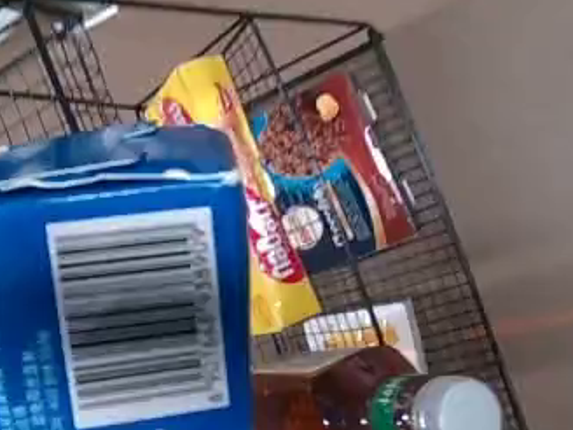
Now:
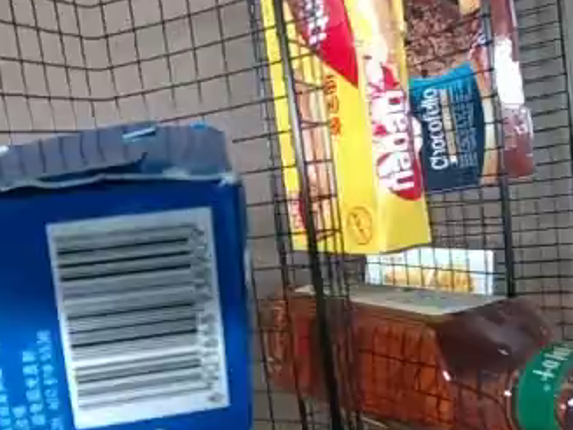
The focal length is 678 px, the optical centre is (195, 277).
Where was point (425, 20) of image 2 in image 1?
[298, 131]
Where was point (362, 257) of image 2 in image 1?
[303, 330]
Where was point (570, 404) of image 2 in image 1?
[403, 420]
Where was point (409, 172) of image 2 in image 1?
[287, 261]
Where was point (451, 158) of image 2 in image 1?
[348, 234]
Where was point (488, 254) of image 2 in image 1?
[407, 305]
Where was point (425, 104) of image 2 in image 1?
[316, 195]
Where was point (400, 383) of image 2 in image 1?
out of view
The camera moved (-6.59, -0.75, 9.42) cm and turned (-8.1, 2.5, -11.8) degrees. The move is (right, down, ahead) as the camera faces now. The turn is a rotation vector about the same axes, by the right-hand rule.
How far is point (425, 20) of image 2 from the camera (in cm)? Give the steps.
Match in image 1: (298, 131)
Lens distortion: small
Corrected for the turn = (298, 131) rotated by (8.1, -2.5, 11.8) degrees = (310, 51)
Disparity in x = 310 - 425 = -115 px
Pixels from centre = 310 - 195 = 115 px
Depth = (focal length * move right - pixels from centre * move ahead) / disparity = (678 * (-6.59) - 115 * 9.42) / (-115) = (-4468.02 - 1083.3) / (-115) = -5551.32 / (-115) = 48.3 cm
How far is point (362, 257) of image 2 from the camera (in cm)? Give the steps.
Match in image 1: (303, 330)
Lens distortion: small
Corrected for the turn = (303, 330) rotated by (8.1, -2.5, 11.8) degrees = (270, 252)
Disparity in x = 270 - 362 = -92 px
Pixels from centre = 270 - 195 = 75 px
Depth = (focal length * move right - pixels from centre * move ahead) / disparity = (678 * (-6.59) - 75 * 9.42) / (-92) = (-4468.02 - 706.5) / (-92) = -5174.52 / (-92) = 56.2 cm
